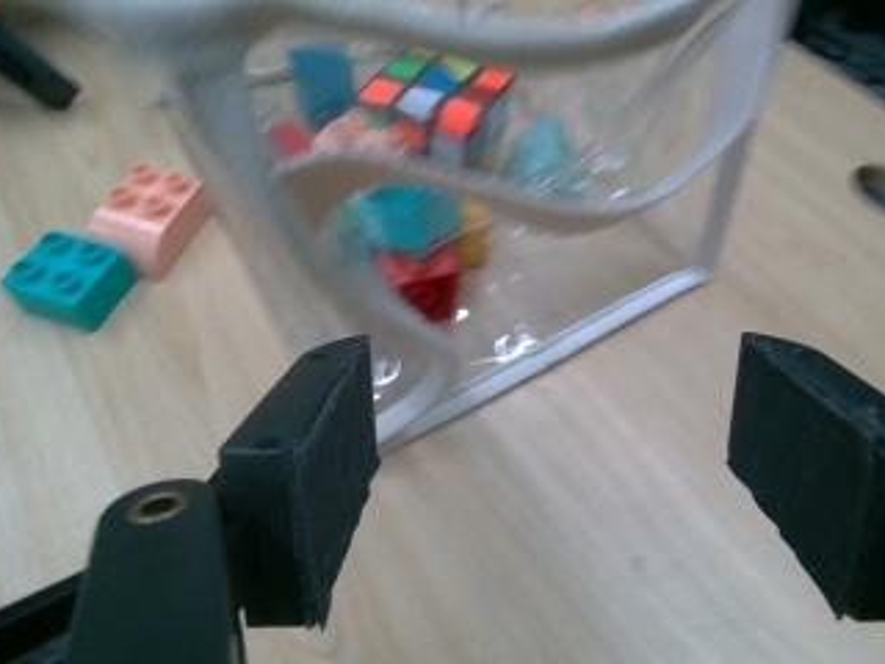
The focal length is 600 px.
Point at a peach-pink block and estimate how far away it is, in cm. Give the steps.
Pixel: (156, 211)
Edges: (124, 250), (186, 175)
Apparent span = √((186 − 124)² + (250 − 175)²) = 97 px
True span ≈ 4.2 cm
Depth = focal length × true span / apparent span = 600 × 4.2 / 97 = 26.0 cm
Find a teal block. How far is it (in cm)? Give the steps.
Pixel: (70, 283)
Edges: (57, 318), (82, 239)
Apparent span = √((82 − 57)² + (318 − 239)²) = 83 px
True span ≈ 3.3 cm
Depth = focal length × true span / apparent span = 600 × 3.3 / 83 = 23.9 cm
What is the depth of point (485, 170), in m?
0.298
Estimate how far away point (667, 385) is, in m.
0.267
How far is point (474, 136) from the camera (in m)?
0.264
